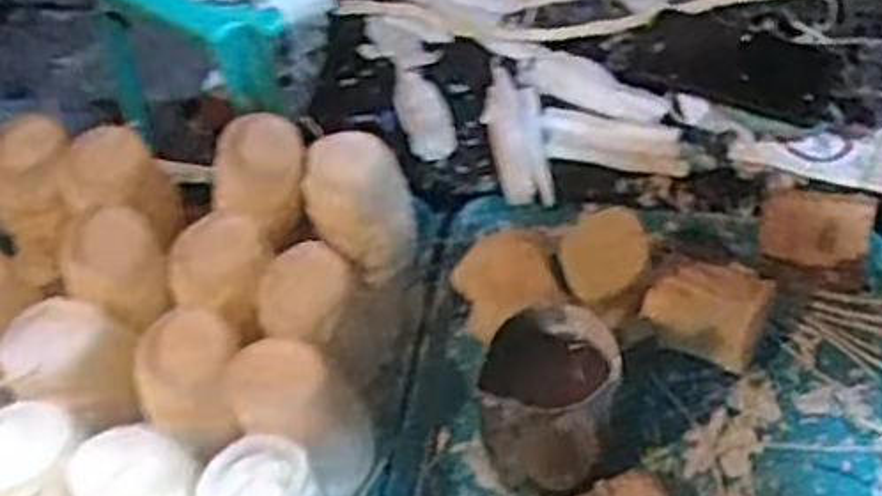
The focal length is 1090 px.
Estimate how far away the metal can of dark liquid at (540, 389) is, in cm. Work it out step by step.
Endpoints: (560, 304), (560, 495)
Real size ≈ 12.6 cm
Size in the image = 495 - 304 = 191 px
Depth = focal length * real size / size in the image = 1090 * 12.6 / 191 = 71.9 cm
